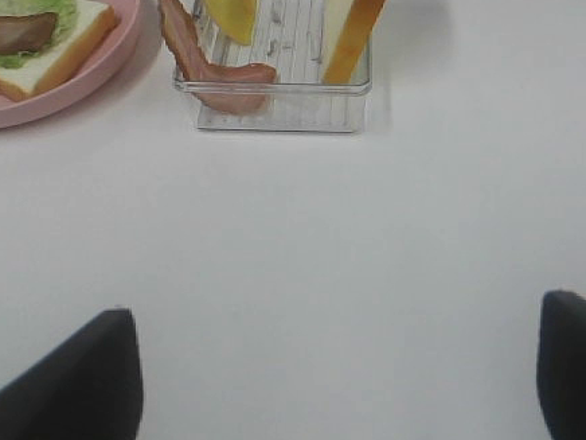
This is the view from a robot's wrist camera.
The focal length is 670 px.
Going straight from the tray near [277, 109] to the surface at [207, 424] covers 21cm.
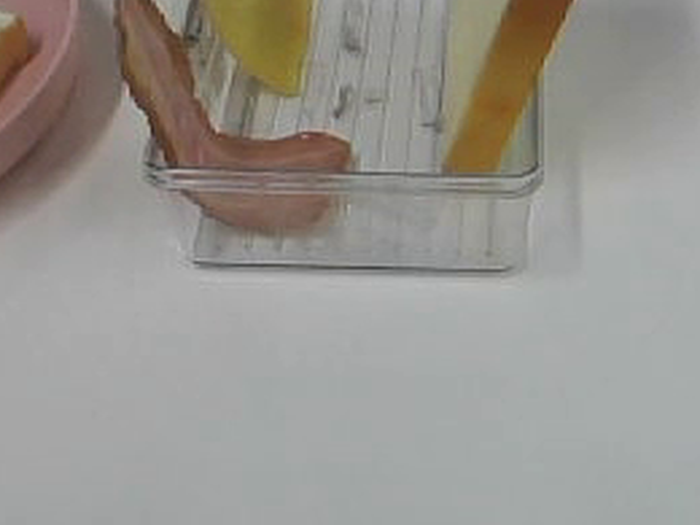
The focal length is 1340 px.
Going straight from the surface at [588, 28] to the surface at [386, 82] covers 9cm.
